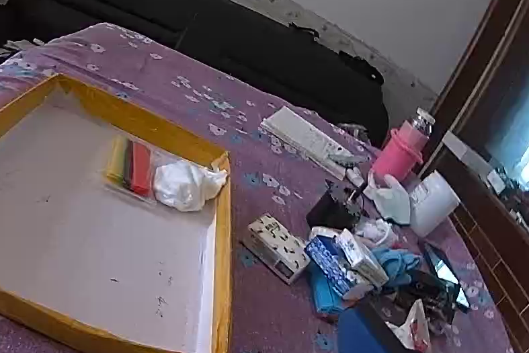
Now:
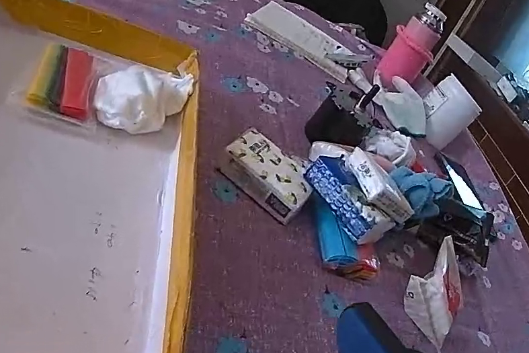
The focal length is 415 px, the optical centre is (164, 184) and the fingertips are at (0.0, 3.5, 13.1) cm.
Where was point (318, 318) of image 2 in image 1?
[312, 349]
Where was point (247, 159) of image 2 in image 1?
[263, 235]
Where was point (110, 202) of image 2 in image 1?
[168, 257]
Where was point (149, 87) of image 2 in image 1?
[194, 178]
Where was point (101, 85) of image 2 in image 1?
[159, 173]
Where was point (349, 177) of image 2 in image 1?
[338, 251]
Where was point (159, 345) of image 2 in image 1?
[209, 343]
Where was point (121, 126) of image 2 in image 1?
[174, 205]
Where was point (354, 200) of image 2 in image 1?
[341, 267]
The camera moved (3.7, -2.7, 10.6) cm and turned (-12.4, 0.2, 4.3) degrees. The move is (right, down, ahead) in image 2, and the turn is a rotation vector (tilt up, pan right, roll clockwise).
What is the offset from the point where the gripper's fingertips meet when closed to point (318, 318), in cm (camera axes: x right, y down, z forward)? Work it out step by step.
Match in image 1: (312, 349)
Lens distortion: too large to triangulate
Depth ≈ 25.1 cm
Right of the camera ≈ 10.2 cm
Down from the camera ≈ 8.8 cm
From the fingertips = (right, down, depth) - fingertips = (10.2, 8.8, 25.1) - (0.0, 3.5, 13.1) = (10.2, 5.3, 12.0) cm
Is that point where the fingertips would close? no
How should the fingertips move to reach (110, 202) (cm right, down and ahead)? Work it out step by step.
Match in image 1: (168, 257)
Lens distortion: small
Corrected for the turn = (168, 257) rotated by (12.4, -0.2, -4.3) degrees = (169, 166)
Parallax in x = 169 - 110 = 59 px
Pixels from centre = 169 - 164 = 5 px
Depth = (focal length × move right - pixels from centre × move ahead) / parallax = (415 × 3.7 - 5 × 10.6) / 59 = (1535.5 - 53) / 59 = 1482.5 / 59 = 25.1 cm
Right of the camera = (x - centre x) × depth / focal length = (110 - 164) × 25.1 / 415 = -3.3 cm
Down from the camera = (y - centre y) × depth / focal length = (202 - 184) × 25.1 / 415 = 1.1 cm
From the fingertips = (right, down, depth) - fingertips = (-3.3, 1.1, 25.1) - (0.0, 3.5, 13.1) = (-3.3, -2.4, 12.0) cm
Is that point where the fingertips would close? no
